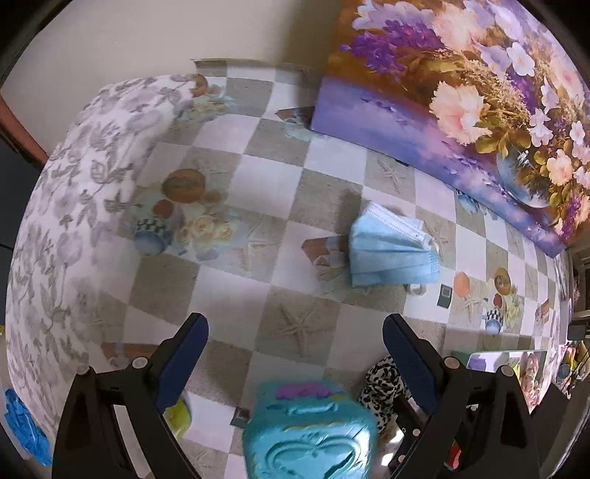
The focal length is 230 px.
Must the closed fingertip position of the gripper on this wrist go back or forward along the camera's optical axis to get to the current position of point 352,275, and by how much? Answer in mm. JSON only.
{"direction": "forward", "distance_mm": 60}

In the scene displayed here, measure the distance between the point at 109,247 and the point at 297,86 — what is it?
0.294 m

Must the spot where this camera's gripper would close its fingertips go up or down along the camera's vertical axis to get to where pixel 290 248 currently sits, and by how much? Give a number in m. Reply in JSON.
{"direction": "up", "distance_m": 0.038}

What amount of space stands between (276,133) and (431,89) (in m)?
0.181

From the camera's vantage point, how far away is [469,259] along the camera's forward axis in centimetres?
22.1

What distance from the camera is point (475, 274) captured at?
21.8 cm

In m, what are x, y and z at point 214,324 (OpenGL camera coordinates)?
(-0.070, -0.063, -0.185)

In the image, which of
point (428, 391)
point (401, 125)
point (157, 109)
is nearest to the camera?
point (428, 391)

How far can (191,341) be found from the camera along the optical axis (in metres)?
0.091

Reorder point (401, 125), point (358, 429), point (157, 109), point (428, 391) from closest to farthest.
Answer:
point (428, 391) → point (358, 429) → point (401, 125) → point (157, 109)

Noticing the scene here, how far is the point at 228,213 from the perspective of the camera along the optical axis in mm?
208

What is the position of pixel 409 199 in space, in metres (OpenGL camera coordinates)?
(0.132, 0.061, -0.229)

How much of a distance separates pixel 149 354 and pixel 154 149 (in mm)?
232

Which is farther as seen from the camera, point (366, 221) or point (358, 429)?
point (366, 221)

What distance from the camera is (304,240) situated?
0.209m

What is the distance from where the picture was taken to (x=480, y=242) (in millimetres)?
229

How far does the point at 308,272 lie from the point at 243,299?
62mm

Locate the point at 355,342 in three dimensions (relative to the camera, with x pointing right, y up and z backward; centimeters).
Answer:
(5.7, -8.3, -19.2)

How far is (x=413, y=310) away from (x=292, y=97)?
288 mm

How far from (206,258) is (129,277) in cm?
8.9

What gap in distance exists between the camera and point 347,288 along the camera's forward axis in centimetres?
20.2

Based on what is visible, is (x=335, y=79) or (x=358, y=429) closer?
(x=358, y=429)

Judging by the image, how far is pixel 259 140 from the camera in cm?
23.0

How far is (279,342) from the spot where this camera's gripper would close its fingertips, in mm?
72

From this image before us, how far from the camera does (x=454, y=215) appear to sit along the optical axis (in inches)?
9.14

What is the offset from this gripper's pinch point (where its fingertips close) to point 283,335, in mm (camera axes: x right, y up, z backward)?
(-9, -37, -58)

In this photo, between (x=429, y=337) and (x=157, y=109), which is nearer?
(x=429, y=337)
